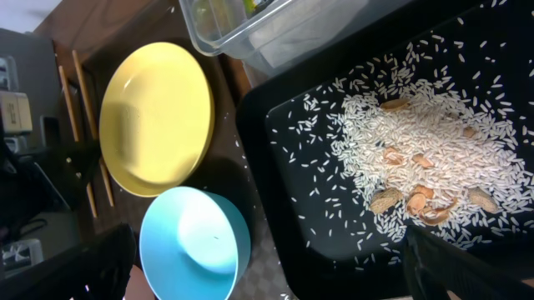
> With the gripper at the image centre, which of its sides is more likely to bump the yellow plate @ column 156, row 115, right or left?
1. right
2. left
2.
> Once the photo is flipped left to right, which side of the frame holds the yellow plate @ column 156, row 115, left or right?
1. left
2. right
2.
